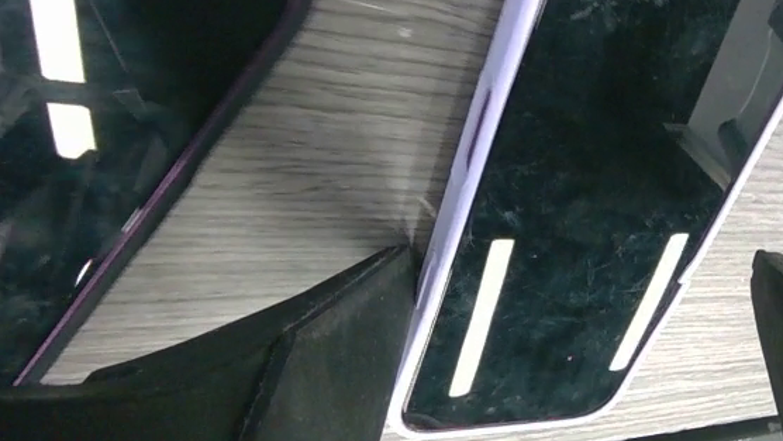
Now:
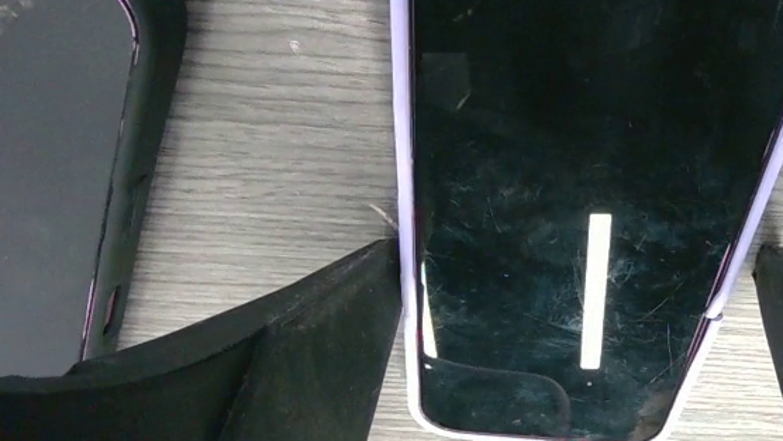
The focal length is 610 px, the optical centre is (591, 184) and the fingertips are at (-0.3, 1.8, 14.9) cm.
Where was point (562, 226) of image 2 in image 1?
[597, 206]
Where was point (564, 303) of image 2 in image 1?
[574, 280]
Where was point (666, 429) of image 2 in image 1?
[614, 399]
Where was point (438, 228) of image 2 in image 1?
[489, 212]
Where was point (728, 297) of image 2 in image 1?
[694, 271]
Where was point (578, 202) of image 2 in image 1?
[616, 183]
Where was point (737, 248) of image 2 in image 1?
[713, 226]
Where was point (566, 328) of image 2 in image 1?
[568, 305]
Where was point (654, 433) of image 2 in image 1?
[604, 402]
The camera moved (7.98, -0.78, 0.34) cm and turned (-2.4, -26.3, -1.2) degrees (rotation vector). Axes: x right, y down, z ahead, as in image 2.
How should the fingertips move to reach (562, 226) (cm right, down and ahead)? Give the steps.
Same point in image 1: (597, 206)
Lens distortion: small
Corrected for the turn = (597, 206) rotated by (2.4, 26.3, 1.2) degrees = (900, 184)
Disparity in x = 900 - 562 = 338 px
Pixels from centre = 900 - 591 = 309 px
Depth = (focal length · move right - pixels from centre · move ahead) / disparity = (610 · 7.98 - 309 · 0.34) / 338 = (4867.8 - 105.06) / 338 = 4762.74 / 338 = 14.1 cm
Right of the camera = (x - centre x) · depth / focal length = (562 - 591) · 14.1 / 610 = -0.7 cm
Down from the camera = (y - centre y) · depth / focal length = (226 - 184) · 14.1 / 610 = 1.0 cm
Offset = (right, down, depth) - fingertips = (-0.7, 1.0, 14.1) - (-0.3, 1.8, 14.9) = (-0.4, -0.8, -0.8) cm
Between the fingers? maybe
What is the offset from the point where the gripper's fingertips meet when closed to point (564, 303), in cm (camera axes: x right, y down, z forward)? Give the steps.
Same point in image 1: (574, 280)
Lens distortion: small
Corrected for the turn = (574, 280) rotated by (2.4, 26.3, 1.2) degrees = (869, 264)
Disparity in x = 869 - 564 = 305 px
Pixels from centre = 869 - 591 = 278 px
Depth = (focal length · move right - pixels from centre · move ahead) / disparity = (610 · 7.98 - 278 · 0.34) / 305 = (4867.8 - 94.52) / 305 = 4773.28 / 305 = 15.7 cm
Right of the camera = (x - centre x) · depth / focal length = (564 - 591) · 15.7 / 610 = -0.7 cm
Down from the camera = (y - centre y) · depth / focal length = (303 - 184) · 15.7 / 610 = 3.1 cm
Offset = (right, down, depth) - fingertips = (-0.7, 3.1, 15.7) - (-0.3, 1.8, 14.9) = (-0.4, 1.3, 0.8) cm
Between the fingers? maybe
